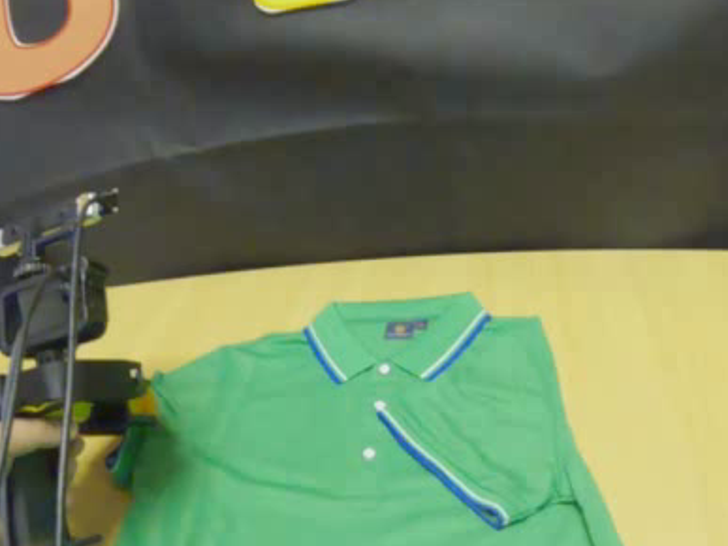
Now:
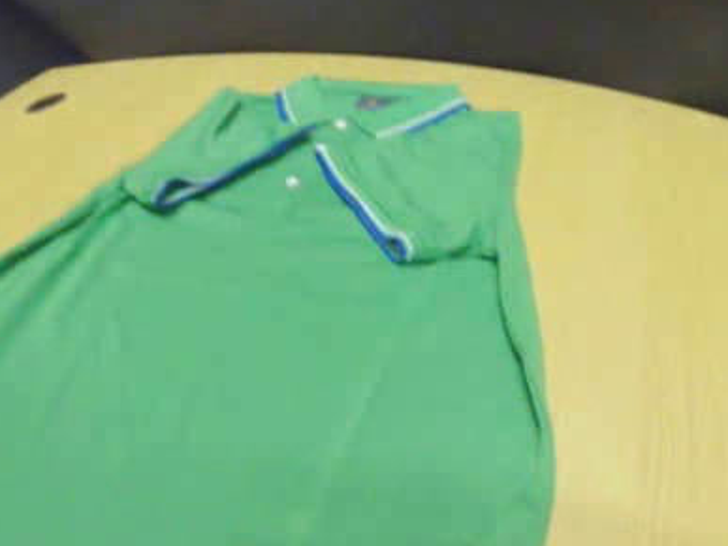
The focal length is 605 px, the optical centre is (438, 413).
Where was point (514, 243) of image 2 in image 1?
[585, 481]
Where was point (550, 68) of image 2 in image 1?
[539, 241]
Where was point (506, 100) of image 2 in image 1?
[518, 296]
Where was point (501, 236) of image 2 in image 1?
[573, 476]
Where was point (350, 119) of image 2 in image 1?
[391, 360]
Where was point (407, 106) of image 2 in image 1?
[437, 331]
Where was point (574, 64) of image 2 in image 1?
[561, 233]
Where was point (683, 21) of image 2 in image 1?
[653, 169]
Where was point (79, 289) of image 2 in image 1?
out of view
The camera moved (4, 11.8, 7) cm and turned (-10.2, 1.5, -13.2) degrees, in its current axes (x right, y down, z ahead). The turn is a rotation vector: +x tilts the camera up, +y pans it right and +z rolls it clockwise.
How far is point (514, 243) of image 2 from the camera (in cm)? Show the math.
Same point in image 1: (585, 481)
Lens distortion: too large to triangulate
Depth by eye ≈ 35.2 cm
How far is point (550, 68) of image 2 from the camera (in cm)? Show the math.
Same point in image 1: (539, 241)
Lens distortion: too large to triangulate
Depth by eye ≈ 55.6 cm
